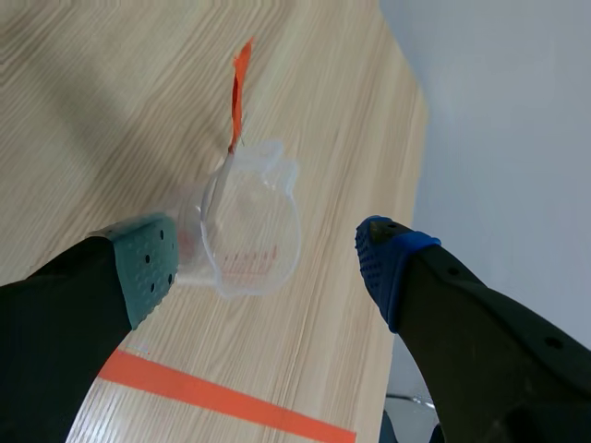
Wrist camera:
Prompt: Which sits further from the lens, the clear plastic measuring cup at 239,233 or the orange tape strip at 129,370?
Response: clear plastic measuring cup

